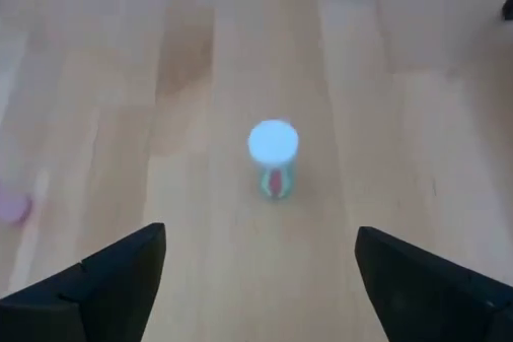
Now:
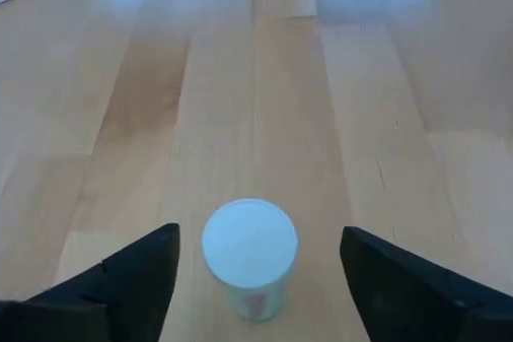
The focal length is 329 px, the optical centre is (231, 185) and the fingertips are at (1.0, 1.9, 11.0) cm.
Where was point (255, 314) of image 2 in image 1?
[275, 191]
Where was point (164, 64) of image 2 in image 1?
[197, 29]
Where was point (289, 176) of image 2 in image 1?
[294, 109]
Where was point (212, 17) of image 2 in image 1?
out of view
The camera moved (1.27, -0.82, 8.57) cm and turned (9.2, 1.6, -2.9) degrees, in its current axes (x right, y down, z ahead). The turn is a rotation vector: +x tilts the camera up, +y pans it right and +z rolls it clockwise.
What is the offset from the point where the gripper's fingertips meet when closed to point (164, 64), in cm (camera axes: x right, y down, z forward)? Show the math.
In image 1: (197, 29)
Lens distortion: small
Without the rotation = (197, 29) rotated by (-9.2, -1.6, 2.9) degrees = (196, 88)
Disparity in x = 196 − 164 = 32 px
Pixels from centre = 196 − 231 = -35 px
Depth = (focal length × move right − pixels from centre × move ahead) ÷ disparity = (329 × 1.27 − (-35) × 8.57) ÷ 32 = (417.83 − (-299.95)) ÷ 32 = 717.78 ÷ 32 = 22.4 cm
Right of the camera = (x − centre x) × depth ÷ focal length = (164 − 231) × 22.4 ÷ 329 = -4.6 cm
Down from the camera = (y − centre y) × depth ÷ focal length = (64 − 185) × 22.4 ÷ 329 = -8.2 cm
From the fingertips = (right, down, depth) − fingertips = (-4.6, -8.2, 22.4) − (1.0, 1.9, 11.0) = (-5.6, -10.1, 11.4) cm
Is that point where the fingertips would close? no
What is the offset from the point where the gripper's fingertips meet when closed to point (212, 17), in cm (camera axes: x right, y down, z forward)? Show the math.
In image 1: out of view, so can't triangulate
Estimated depth ≈ 25.6 cm
Right of the camera = (x − centre x) × depth ÷ focal length = (212 − 231) × 25.6 ÷ 329 = -1.5 cm
Down from the camera = (y − centre y) × depth ÷ focal length = (17 − 185) × 25.6 ÷ 329 = -13.1 cm
From the fingertips = (right, down, depth) − fingertips = (-1.5, -13.1, 25.6) − (1.0, 1.9, 11.0) = (-2.5, -15.0, 14.6) cm
Is that point where the fingertips would close? no
